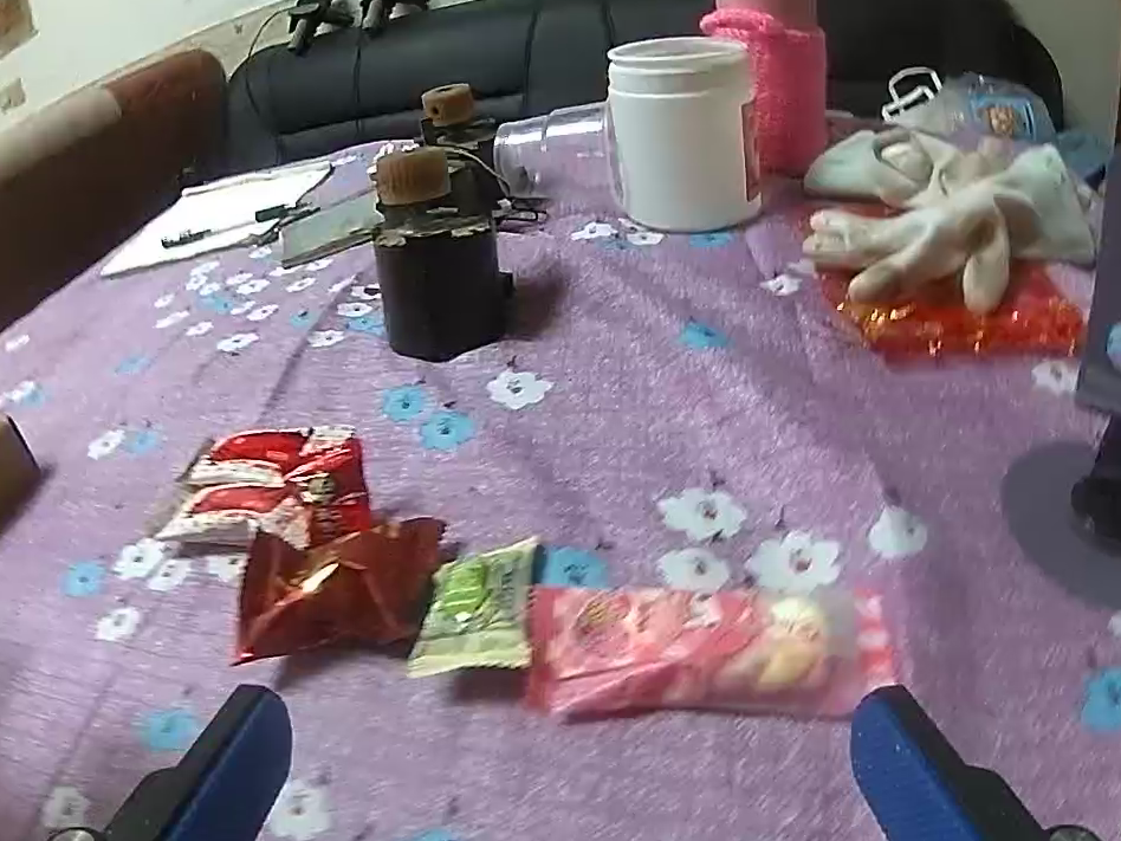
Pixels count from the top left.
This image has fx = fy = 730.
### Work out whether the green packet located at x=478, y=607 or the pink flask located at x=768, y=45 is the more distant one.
That's the pink flask.

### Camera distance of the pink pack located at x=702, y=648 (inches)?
Somewhere near 7in.

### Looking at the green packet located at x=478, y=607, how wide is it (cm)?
Maybe 3cm.

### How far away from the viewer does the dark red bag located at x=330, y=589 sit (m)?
Roughly 0.20m from the viewpoint.

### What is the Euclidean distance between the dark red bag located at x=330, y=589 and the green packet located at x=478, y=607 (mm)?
45mm or so.

